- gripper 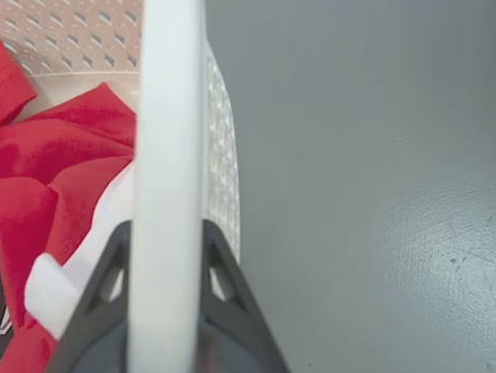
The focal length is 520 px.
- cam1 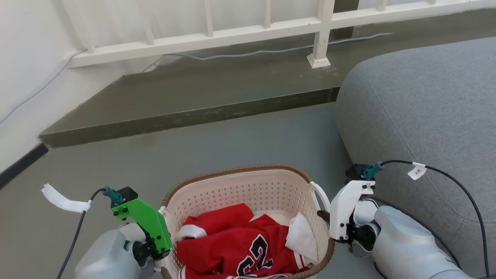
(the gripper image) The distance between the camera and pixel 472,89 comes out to 229 mm.
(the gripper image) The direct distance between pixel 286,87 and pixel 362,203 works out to 61 mm.
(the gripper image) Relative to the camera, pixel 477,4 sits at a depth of 233 mm.
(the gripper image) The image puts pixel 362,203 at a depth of 229 mm.
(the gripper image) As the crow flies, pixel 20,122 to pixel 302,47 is 129 mm.
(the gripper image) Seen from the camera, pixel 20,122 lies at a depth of 205 mm.
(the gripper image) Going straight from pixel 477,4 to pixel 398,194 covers 85 mm.
